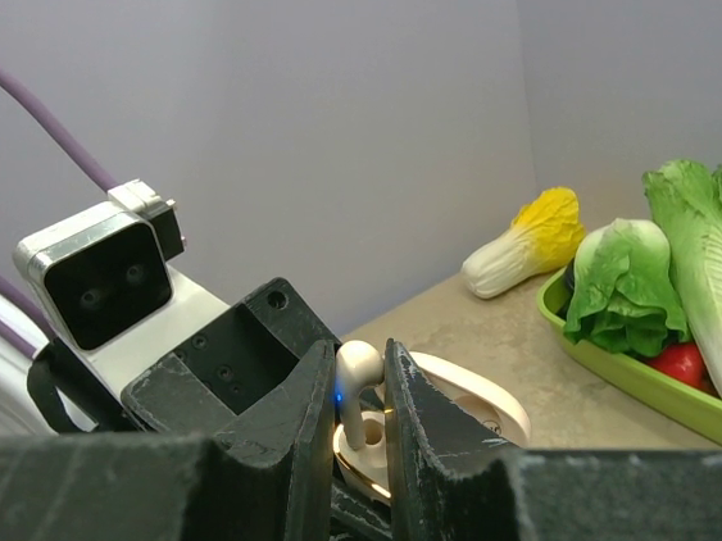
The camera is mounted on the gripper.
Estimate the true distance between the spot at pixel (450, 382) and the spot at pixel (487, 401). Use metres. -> 0.011 meters.
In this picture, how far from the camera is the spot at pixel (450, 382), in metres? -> 0.142 meters.
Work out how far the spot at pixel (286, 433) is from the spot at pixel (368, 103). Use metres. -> 0.729 meters.
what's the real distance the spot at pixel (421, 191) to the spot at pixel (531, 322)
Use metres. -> 0.281 meters.
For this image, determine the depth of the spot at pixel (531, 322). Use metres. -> 0.715 meters.
